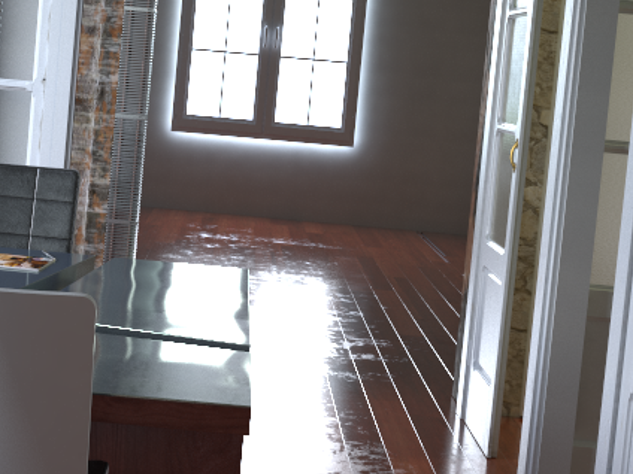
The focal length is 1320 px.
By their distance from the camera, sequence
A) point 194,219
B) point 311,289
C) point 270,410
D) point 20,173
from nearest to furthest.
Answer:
point 20,173 → point 270,410 → point 311,289 → point 194,219

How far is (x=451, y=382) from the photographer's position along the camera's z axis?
5945 millimetres

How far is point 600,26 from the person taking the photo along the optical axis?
3.98 m

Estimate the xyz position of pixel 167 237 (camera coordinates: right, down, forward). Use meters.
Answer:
(-1.09, 0.00, 9.65)

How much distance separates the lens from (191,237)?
9776 millimetres

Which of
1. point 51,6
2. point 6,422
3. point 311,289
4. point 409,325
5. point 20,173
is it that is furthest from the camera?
point 311,289

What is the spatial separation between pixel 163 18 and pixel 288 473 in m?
7.49

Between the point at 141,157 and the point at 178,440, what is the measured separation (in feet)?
6.55

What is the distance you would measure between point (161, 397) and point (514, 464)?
2454mm

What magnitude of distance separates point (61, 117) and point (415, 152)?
6.94 metres

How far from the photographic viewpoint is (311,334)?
6.67m

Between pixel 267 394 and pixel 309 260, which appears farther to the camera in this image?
pixel 309 260

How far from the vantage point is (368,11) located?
11.4 meters

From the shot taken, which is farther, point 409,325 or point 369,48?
point 369,48

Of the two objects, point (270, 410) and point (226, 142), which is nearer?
point (270, 410)

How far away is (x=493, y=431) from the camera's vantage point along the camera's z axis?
189 inches

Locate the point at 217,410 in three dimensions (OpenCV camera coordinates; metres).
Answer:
(-0.19, 0.34, 2.59)

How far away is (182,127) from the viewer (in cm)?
1131

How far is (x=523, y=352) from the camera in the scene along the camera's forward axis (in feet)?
17.8

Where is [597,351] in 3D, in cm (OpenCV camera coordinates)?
(87, 35, 423)

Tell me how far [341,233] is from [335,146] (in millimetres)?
953

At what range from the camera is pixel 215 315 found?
136 inches

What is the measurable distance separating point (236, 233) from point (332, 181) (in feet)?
5.07
